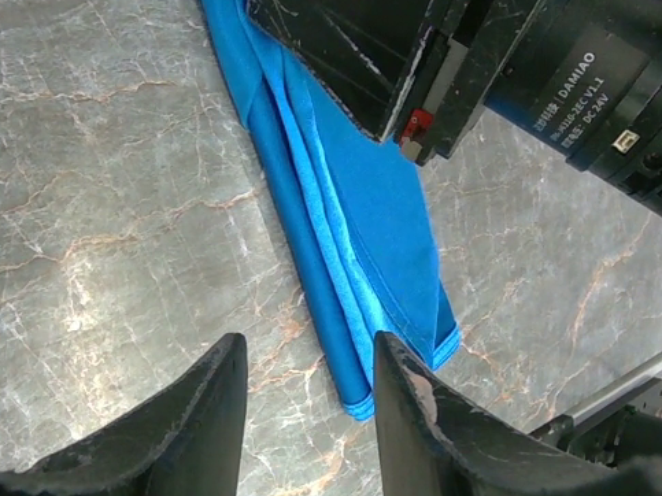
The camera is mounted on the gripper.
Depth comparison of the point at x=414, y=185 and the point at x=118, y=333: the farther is the point at x=414, y=185.
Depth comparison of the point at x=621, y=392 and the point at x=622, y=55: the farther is the point at x=621, y=392.
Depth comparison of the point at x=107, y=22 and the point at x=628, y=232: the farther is the point at x=628, y=232.
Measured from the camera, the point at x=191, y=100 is 0.248 meters away.
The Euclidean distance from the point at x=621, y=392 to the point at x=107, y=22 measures 0.539 meters.
